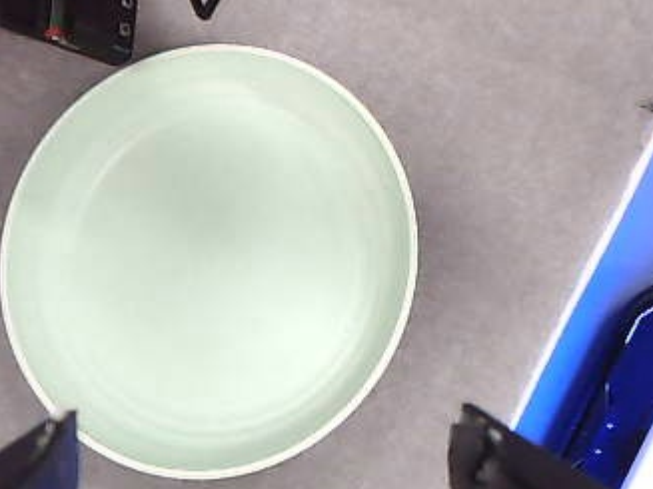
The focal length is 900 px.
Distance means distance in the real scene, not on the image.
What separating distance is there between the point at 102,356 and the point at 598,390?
737mm

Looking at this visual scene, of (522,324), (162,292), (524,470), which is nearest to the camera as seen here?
(524,470)

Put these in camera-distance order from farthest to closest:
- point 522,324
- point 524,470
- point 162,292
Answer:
point 162,292 → point 522,324 → point 524,470

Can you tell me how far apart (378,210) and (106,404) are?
156 mm

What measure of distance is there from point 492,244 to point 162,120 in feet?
0.554

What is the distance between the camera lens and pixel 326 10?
444 millimetres

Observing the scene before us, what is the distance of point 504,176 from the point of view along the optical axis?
414 millimetres

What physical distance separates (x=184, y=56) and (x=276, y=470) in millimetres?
198

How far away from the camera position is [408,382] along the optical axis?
406 millimetres

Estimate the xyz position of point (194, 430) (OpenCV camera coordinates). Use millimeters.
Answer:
(-61, 86, 414)

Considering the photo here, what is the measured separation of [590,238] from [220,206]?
168 millimetres

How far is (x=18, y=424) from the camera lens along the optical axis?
43.9 cm

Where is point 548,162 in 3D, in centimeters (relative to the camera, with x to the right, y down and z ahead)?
(9.8, -3.6, 41.1)

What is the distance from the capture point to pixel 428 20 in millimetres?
433

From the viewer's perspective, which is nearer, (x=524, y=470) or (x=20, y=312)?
(x=524, y=470)

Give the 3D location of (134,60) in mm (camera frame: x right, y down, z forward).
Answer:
(-98, -94, 458)

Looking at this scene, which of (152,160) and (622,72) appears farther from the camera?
(152,160)

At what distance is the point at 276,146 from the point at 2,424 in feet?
0.633

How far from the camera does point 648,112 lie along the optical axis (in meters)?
0.405

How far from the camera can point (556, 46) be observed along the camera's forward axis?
0.418m

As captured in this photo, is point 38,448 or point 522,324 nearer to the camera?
point 38,448

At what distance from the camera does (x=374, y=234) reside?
0.413 metres

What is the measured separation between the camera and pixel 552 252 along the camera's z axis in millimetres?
404
